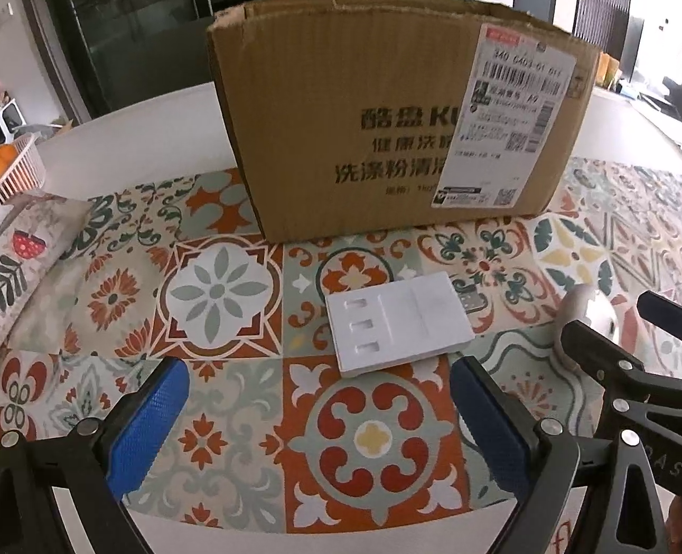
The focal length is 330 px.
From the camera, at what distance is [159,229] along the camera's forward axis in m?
0.247

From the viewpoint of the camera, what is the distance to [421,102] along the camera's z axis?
0.489 feet

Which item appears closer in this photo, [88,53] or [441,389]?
[441,389]

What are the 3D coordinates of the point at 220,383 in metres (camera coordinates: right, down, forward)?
(-0.069, 0.062, 0.172)

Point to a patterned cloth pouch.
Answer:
[0,274]

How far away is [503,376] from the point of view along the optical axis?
16.8 cm

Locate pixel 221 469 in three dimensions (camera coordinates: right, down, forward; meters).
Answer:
(-0.062, 0.103, 0.143)

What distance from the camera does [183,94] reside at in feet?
1.447

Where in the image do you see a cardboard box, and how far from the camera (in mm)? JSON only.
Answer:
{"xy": [396, 126], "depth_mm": 160}

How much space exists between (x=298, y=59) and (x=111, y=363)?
8.55 inches

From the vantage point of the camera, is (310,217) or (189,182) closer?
(310,217)

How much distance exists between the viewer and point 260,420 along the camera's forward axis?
160 mm

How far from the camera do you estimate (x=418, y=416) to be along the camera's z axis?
0.521ft

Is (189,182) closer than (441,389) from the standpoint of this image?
No

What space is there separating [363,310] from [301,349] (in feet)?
0.140

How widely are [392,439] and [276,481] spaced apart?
0.064m

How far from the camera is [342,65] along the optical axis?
5.05 inches

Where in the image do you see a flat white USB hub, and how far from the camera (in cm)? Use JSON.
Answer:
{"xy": [396, 327], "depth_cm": 17.1}

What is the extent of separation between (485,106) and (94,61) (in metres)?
1.793

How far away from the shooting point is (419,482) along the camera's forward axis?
138 mm
